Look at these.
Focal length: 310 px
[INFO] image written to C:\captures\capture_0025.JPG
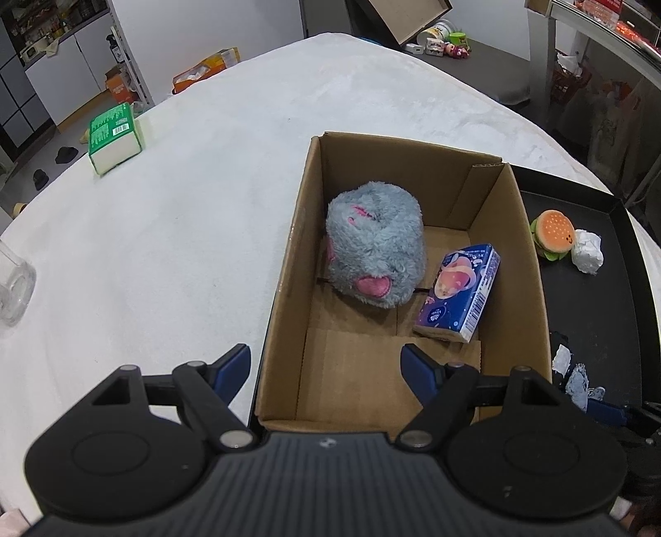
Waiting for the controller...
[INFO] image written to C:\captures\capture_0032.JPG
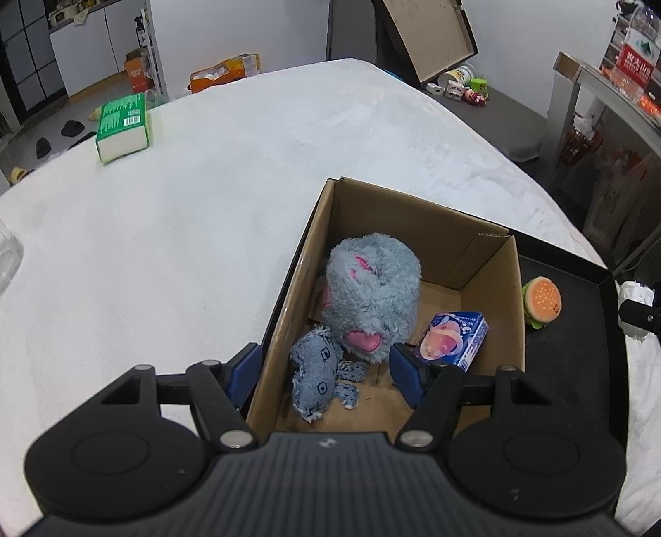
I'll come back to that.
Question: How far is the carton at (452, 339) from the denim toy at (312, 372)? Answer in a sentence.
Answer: Between the carton at (452, 339) and the denim toy at (312, 372), the distance is 0.105 meters.

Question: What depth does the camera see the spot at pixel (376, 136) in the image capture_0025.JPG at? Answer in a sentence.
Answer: The scene depth at the spot at pixel (376, 136) in the image capture_0025.JPG is 0.211 meters.

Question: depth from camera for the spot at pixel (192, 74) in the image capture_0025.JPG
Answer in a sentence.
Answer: The estimated depth of the spot at pixel (192, 74) in the image capture_0025.JPG from the camera is 1.026 meters.

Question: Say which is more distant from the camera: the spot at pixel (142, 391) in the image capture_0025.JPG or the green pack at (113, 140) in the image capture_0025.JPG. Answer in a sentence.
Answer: Of the spot at pixel (142, 391) in the image capture_0025.JPG and the green pack at (113, 140) in the image capture_0025.JPG, the one sitting further away is the green pack at (113, 140) in the image capture_0025.JPG.

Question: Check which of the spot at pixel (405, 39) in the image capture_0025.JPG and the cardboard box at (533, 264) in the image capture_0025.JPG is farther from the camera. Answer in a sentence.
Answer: Checking the spot at pixel (405, 39) in the image capture_0025.JPG against the cardboard box at (533, 264) in the image capture_0025.JPG, the farther from the camera turns out to be the spot at pixel (405, 39) in the image capture_0025.JPG.

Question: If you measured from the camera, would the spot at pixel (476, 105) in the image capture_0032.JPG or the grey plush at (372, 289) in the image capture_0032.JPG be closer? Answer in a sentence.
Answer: The nearer to the camera, of the spot at pixel (476, 105) in the image capture_0032.JPG and the grey plush at (372, 289) in the image capture_0032.JPG, is the grey plush at (372, 289) in the image capture_0032.JPG.

